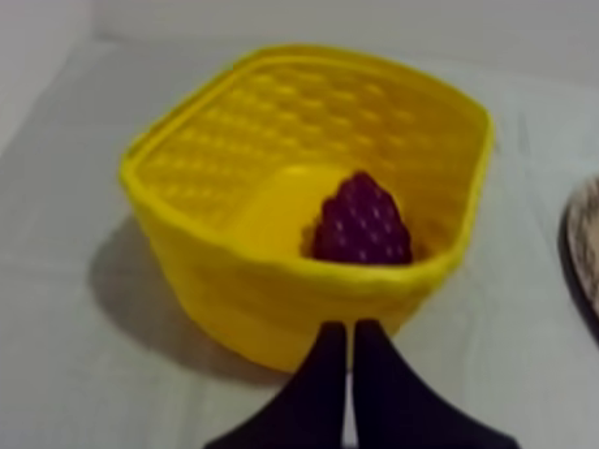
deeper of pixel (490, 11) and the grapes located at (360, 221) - pixel (490, 11)
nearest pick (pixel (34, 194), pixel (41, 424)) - pixel (41, 424)
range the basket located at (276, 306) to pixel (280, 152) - 21.8 centimeters
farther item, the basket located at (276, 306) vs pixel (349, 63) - pixel (349, 63)
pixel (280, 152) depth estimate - 43.6 centimeters
